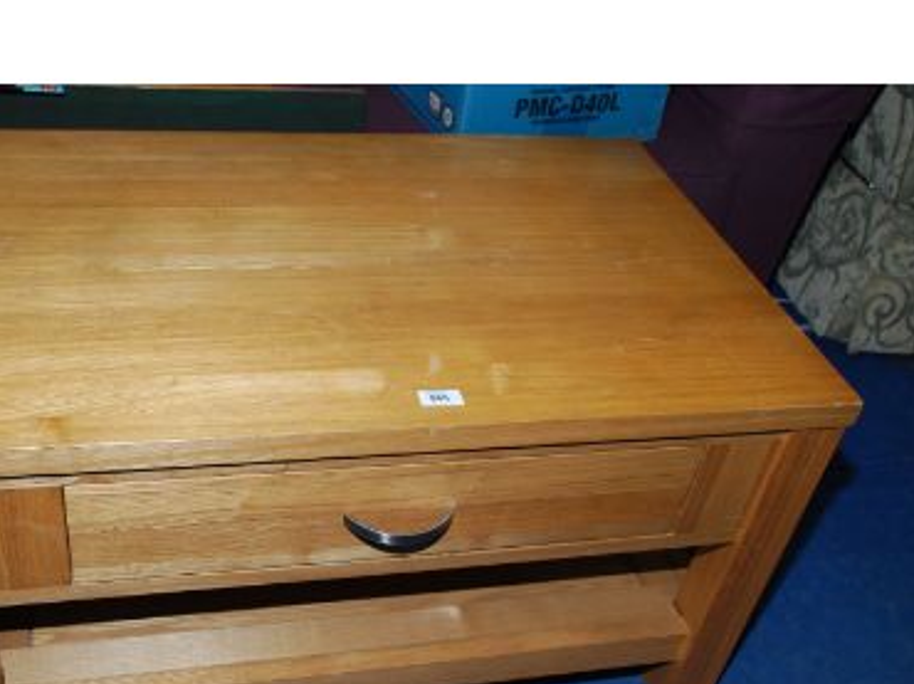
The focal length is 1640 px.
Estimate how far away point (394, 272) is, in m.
1.58
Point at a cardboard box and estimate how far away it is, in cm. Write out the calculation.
Position in the image: (539, 109)
Opposite edges: (396, 92), (663, 109)
Span in the image = √((663 − 396)² + (109 − 92)²) = 268 px
Real span ≈ 33.1 cm
Depth = focal length × real span / span in the image = 1640 × 33.1 / 268 = 202.6 cm
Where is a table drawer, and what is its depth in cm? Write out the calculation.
Position in the image: (386, 507)
Opposite edges: (70, 532), (747, 482)
Span in the image = √((747 − 70)² + (532 − 482)²) = 679 px
Real span ≈ 60.8 cm
Depth = focal length × real span / span in the image = 1640 × 60.8 / 679 = 146.9 cm
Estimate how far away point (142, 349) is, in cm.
144.7
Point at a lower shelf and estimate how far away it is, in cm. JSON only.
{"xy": [329, 650], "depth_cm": 164.0}
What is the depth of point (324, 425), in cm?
139.2
